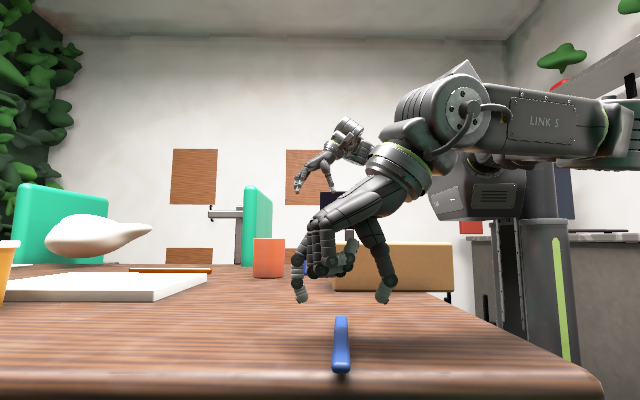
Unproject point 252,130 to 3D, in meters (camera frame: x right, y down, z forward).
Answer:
(-0.696, -0.717, 3.147)

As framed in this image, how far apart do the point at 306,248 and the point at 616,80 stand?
2.589m

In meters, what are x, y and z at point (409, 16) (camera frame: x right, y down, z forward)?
(0.870, -1.785, 2.967)

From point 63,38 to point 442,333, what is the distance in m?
4.504

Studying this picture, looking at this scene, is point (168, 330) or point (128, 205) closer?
point (168, 330)

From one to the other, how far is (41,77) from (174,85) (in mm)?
1085

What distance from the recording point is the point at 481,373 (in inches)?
8.74

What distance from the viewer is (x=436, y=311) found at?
406 millimetres

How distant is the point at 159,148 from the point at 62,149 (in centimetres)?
97.8

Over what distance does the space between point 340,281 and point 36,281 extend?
525 millimetres

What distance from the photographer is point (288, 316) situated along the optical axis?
0.375m

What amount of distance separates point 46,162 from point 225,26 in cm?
226.7

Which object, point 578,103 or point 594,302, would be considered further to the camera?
point 594,302

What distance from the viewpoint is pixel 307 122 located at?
3166mm

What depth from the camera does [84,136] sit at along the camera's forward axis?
122.76 inches

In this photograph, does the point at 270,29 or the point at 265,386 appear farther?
the point at 270,29

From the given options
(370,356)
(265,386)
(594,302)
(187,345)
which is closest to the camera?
(265,386)

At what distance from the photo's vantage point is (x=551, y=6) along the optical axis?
2.667 metres

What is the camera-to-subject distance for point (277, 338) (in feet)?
0.958

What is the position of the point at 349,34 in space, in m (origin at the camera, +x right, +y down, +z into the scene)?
(0.313, -1.753, 3.232)

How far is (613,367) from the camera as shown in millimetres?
1435

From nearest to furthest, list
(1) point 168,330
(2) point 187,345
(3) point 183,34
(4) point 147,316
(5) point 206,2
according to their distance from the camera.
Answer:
(2) point 187,345 → (1) point 168,330 → (4) point 147,316 → (5) point 206,2 → (3) point 183,34

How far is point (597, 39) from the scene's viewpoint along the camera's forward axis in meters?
2.226
